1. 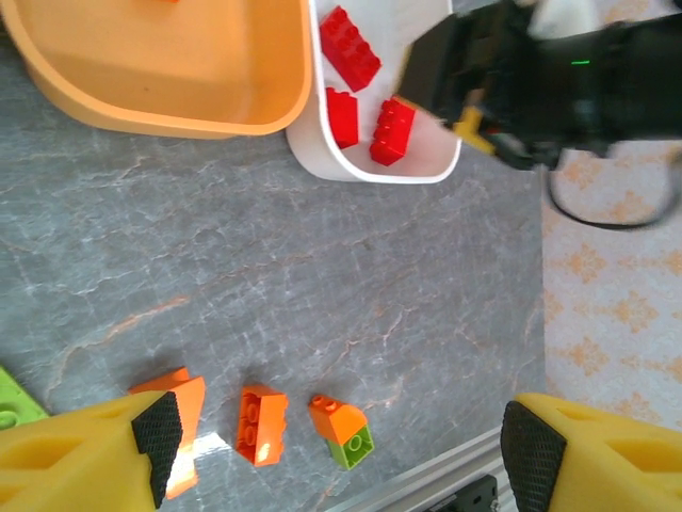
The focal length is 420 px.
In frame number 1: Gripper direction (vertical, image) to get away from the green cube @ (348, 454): up.
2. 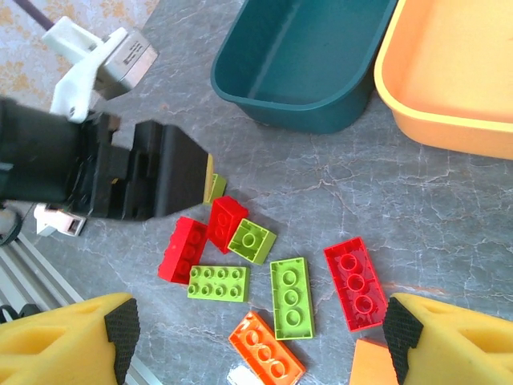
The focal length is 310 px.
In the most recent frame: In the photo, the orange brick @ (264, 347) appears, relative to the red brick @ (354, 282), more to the left.
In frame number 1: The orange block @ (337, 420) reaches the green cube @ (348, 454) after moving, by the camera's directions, 10 mm right, 41 mm down and 31 mm forward.
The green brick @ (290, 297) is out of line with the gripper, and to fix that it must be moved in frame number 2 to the left.
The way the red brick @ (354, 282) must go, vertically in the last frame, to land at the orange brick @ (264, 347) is down.
